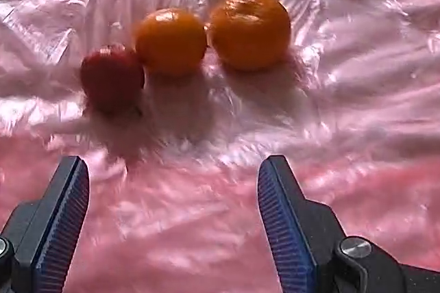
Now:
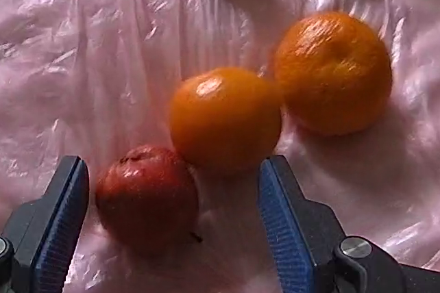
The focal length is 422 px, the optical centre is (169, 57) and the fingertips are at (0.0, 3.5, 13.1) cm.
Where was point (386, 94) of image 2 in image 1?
[283, 48]
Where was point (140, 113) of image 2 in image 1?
[122, 36]
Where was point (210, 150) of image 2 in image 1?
[156, 55]
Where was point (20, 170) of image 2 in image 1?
[41, 49]
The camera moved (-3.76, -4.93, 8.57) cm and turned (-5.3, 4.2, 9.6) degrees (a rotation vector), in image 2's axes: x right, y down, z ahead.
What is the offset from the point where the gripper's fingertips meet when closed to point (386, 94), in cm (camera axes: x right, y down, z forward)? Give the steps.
Match in image 1: (283, 48)
Lens distortion: too large to triangulate
Depth ~ 13.6 cm
Right of the camera ~ 7.7 cm
Down from the camera ~ 1.3 cm
Offset = (right, down, depth) - fingertips = (7.7, 1.3, 13.6) - (0.0, 3.5, 13.1) = (7.7, -2.2, 0.5) cm
Between the fingers? no
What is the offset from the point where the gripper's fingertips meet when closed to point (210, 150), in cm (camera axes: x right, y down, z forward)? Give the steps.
Match in image 1: (156, 55)
Lens distortion: small
Corrected for the turn = (156, 55) rotated by (5.3, -4.2, -9.6) degrees = (121, 21)
Shift in y = 21 - 150 = -129 px
Pixels from centre = 21 - 57 = -36 px
Depth = (focal length * move down - pixels from centre * move ahead) / shift = (422 * (-4.93) - (-36) * 8.57) / (-129) = (-2080.46 - (-308.52)) / (-129) = -1771.94 / (-129) = 13.7 cm
Right of the camera = (x - centre x) * depth / focal length = (210 - 169) * 13.7 / 422 = 1.3 cm
Down from the camera = (y - centre y) * depth / focal length = (150 - 57) * 13.7 / 422 = 3.0 cm
Offset = (right, down, depth) - fingertips = (1.3, 3.0, 13.7) - (0.0, 3.5, 13.1) = (1.3, -0.5, 0.6) cm
Between the fingers? maybe
